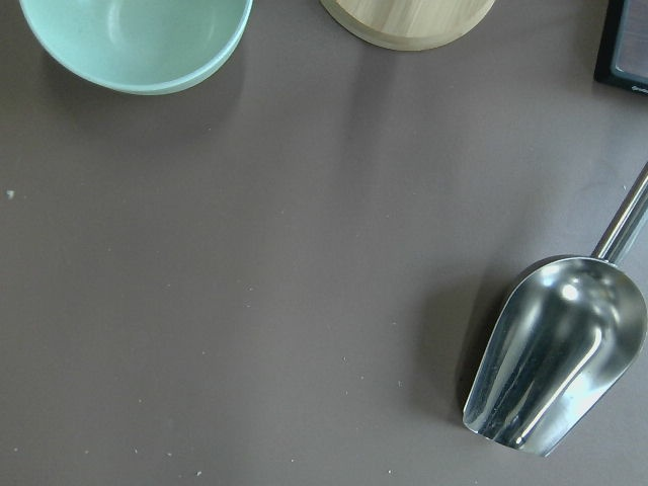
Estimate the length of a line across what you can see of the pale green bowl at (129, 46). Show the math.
Physical span ≈ 10.7 cm
Opposite edges: (44, 47), (235, 47)
Span in pixels = 235 - 44 = 191 px
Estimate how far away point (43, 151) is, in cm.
31.8
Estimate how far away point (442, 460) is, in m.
0.339
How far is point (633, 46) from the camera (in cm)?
34.8
